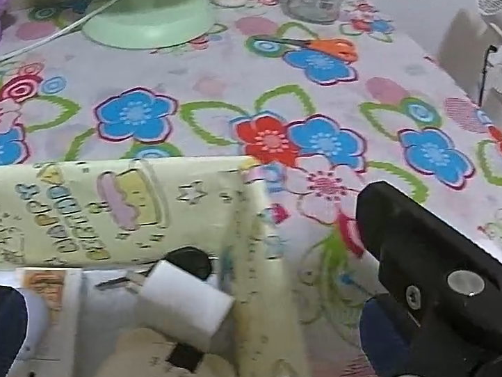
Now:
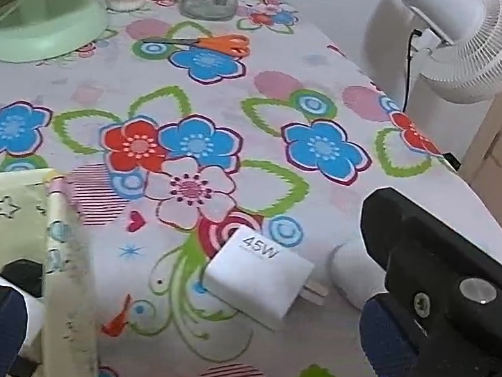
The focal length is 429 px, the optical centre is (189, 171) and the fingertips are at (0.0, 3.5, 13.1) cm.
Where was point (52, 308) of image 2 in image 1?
[279, 294]
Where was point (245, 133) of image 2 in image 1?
[367, 135]
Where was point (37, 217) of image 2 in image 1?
[218, 204]
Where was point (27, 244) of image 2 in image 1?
[199, 232]
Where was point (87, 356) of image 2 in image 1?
[302, 344]
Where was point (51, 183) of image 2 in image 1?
[249, 171]
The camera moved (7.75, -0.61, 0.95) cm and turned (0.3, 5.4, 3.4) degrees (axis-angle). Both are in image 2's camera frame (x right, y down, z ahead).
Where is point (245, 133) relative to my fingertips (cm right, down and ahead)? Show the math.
In image 1: (367, 135)
Lens distortion: too large to triangulate
Estimated depth ≈ 37.8 cm
Right of the camera = (x - centre x) · depth / focal length = (245 - 189) · 37.8 / 429 = 4.9 cm
Down from the camera = (y - centre y) · depth / focal length = (133 - 171) · 37.8 / 429 = -3.3 cm
Offset = (right, down, depth) - fingertips = (4.9, -3.3, 37.8) - (0.0, 3.5, 13.1) = (4.9, -6.8, 24.7) cm
Would the fingertips close on that exact spot? no
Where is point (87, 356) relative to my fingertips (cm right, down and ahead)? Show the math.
In image 1: (302, 344)
Lens distortion: too large to triangulate
Estimated depth ≈ 18.2 cm
Right of the camera ≈ -4.8 cm
Down from the camera ≈ 8.6 cm
Offset = (right, down, depth) - fingertips = (-4.8, 8.6, 18.2) - (0.0, 3.5, 13.1) = (-4.8, 5.1, 5.1) cm
Would the fingertips close on that exact spot? no
